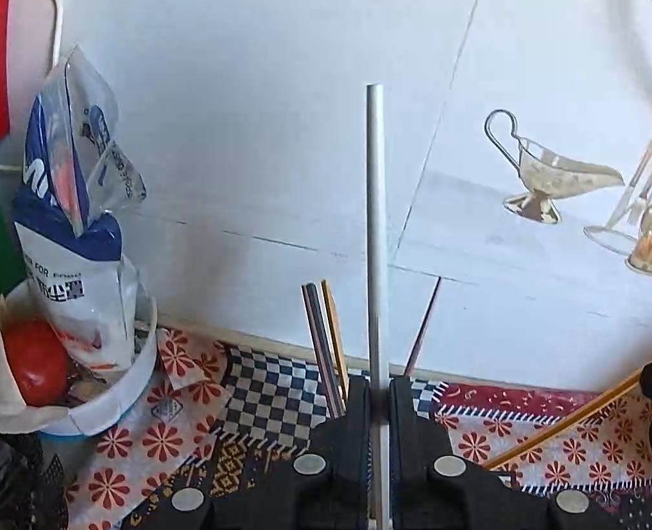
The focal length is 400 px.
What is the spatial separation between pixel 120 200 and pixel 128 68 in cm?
12.2

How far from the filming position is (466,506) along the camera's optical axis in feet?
0.198

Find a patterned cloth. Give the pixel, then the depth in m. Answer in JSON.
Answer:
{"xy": [280, 415], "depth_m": 0.397}

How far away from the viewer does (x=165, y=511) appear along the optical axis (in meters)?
0.062

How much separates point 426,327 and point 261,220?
0.188 metres

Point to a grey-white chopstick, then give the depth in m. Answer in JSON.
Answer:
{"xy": [376, 235], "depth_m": 0.140}

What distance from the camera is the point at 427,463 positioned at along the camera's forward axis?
0.077 m

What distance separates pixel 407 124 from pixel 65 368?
34.5 cm

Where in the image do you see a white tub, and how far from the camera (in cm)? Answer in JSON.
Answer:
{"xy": [126, 396], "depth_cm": 30.1}

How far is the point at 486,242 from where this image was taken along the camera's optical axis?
314 millimetres

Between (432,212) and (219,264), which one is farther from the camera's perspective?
(219,264)

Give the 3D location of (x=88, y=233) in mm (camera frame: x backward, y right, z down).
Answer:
(-217, -152, -22)

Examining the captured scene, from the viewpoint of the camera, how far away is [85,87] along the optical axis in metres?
0.240

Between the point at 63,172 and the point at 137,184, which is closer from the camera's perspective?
the point at 63,172

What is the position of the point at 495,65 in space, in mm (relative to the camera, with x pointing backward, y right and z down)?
(-229, 112, -141)

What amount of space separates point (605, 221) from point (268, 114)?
0.294m

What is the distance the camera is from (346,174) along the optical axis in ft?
0.984

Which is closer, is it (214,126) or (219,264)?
(214,126)

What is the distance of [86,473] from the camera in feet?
0.914

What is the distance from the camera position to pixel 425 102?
0.256 metres
